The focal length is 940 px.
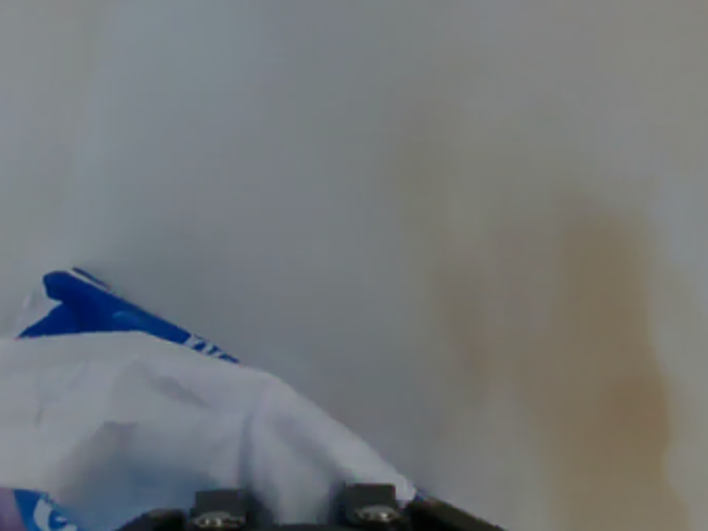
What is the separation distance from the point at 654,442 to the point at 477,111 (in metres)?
0.120

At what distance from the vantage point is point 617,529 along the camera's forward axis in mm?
306

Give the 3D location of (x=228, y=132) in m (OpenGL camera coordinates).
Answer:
(-0.041, 0.043, -0.303)

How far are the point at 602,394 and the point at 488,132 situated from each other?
91mm

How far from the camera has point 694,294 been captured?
305 millimetres

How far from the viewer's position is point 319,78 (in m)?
0.303

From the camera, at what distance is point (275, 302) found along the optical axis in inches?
11.96

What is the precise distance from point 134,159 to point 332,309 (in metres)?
0.081

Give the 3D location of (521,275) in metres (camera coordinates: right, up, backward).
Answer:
(0.054, -0.003, -0.305)

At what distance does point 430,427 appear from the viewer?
1.001ft

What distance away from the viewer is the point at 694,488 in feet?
1.005

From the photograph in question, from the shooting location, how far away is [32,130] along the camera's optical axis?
0.302 metres

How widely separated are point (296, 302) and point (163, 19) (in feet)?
0.333

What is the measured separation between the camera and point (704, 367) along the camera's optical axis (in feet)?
1.002

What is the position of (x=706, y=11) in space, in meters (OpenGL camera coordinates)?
(0.111, 0.080, -0.304)

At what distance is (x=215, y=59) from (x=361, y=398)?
0.120 m

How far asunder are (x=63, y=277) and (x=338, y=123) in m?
0.099

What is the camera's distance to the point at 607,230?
30.5 cm
